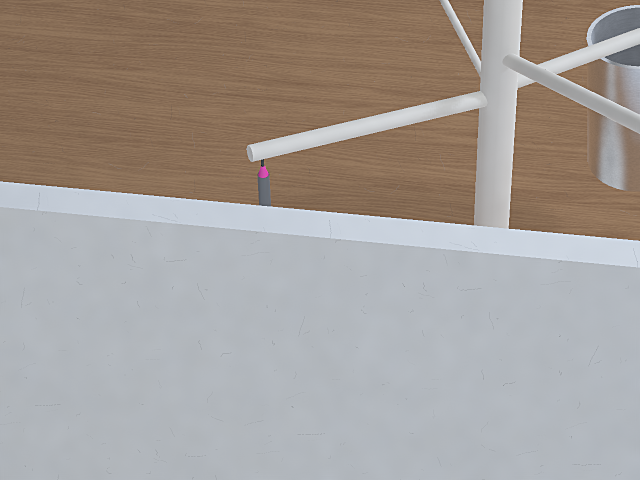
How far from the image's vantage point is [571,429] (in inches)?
38.53

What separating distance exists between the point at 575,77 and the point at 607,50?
1.024 ft

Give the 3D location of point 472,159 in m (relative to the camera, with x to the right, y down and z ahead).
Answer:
(0.121, -0.064, 1.426)

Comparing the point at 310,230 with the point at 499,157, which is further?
the point at 499,157

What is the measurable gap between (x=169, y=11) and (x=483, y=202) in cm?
46.8

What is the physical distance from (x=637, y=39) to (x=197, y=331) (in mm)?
400

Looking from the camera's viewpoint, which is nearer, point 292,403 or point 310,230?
point 310,230

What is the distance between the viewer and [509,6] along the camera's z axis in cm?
112.1

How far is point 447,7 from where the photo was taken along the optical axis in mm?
1215

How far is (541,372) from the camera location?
3.127 ft

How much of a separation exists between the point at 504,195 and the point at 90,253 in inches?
14.67

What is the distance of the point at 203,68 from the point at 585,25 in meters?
0.333

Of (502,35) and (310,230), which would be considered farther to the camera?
(502,35)

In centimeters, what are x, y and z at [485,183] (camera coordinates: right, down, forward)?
(11.2, -3.8, 121.9)

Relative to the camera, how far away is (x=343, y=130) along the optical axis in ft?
3.736

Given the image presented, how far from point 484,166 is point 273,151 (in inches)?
6.49

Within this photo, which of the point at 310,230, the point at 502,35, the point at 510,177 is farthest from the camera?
the point at 510,177

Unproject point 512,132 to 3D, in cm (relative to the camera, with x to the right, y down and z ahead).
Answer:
(12.8, -7.1, 119.4)

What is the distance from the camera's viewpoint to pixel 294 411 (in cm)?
100.6

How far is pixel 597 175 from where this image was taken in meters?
1.277

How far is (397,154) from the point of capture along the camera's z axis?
1432 millimetres

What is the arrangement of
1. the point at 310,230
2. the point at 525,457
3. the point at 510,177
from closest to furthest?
the point at 310,230 → the point at 525,457 → the point at 510,177

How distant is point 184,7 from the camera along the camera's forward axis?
1.592m
